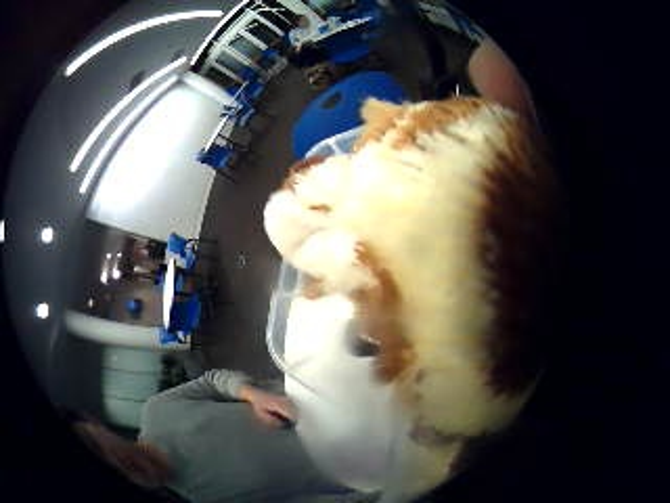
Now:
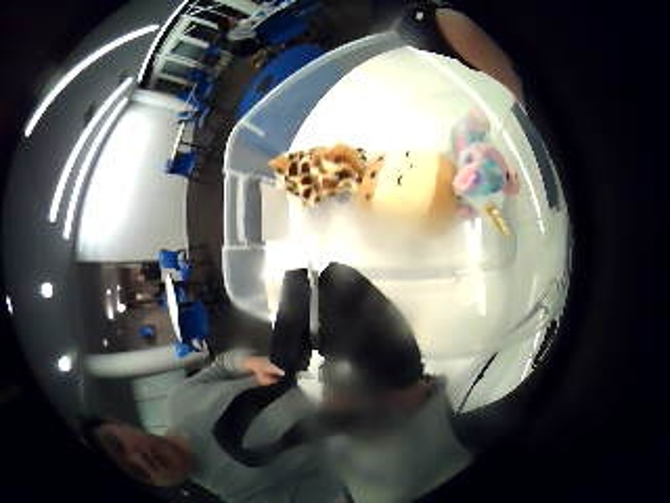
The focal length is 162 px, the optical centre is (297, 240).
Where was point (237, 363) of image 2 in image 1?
[231, 387]
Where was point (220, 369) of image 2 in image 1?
[210, 388]
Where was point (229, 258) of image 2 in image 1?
[279, 310]
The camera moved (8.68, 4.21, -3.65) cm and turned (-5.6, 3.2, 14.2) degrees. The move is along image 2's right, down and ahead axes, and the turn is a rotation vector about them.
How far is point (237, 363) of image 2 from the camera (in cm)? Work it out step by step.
Match in image 1: (231, 387)
Lens distortion: too large to triangulate
Estimated depth ≈ 43.0 cm
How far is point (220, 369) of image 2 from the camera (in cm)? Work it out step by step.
Match in image 1: (210, 388)
Lens distortion: too large to triangulate
Estimated depth ≈ 43.5 cm
